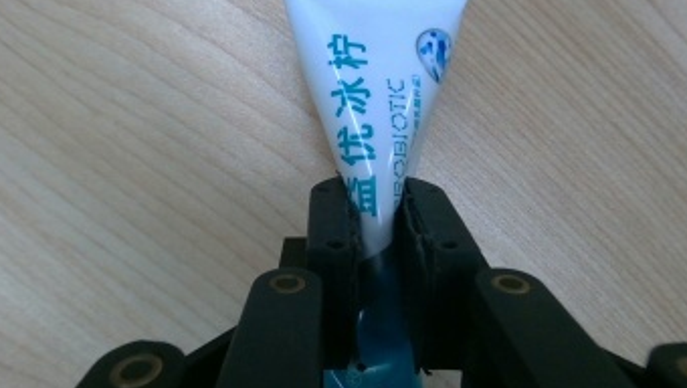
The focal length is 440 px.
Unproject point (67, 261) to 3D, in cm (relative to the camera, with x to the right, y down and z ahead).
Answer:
(-7.9, 1.9, 12.5)

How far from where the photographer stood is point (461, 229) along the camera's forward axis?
82 millimetres

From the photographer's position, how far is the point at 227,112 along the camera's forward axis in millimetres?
127

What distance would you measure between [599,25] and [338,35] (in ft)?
0.310

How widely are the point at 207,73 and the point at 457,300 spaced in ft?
0.310

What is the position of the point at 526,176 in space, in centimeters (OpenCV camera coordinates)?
(5.4, -0.5, 13.0)

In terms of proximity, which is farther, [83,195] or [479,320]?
[83,195]

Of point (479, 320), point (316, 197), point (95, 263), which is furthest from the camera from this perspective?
point (95, 263)

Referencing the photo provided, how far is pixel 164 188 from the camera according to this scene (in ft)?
0.413

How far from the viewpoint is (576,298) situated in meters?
0.130

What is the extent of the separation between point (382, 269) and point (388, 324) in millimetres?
12

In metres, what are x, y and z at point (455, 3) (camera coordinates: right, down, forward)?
(0.021, -0.036, 0.082)

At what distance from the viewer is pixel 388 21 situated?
81 mm

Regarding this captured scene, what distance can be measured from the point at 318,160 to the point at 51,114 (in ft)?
0.258

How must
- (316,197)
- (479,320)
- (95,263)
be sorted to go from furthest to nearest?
1. (95,263)
2. (316,197)
3. (479,320)

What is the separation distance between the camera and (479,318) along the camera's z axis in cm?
6.8

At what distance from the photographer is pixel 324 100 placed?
8.5cm

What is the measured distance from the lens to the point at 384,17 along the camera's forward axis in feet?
0.266

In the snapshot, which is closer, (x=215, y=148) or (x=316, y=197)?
(x=316, y=197)

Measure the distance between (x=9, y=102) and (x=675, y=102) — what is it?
197 millimetres

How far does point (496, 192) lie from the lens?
12.9 centimetres

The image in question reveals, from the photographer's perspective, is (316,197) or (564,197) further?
(564,197)

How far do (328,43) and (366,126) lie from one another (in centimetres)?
1.7
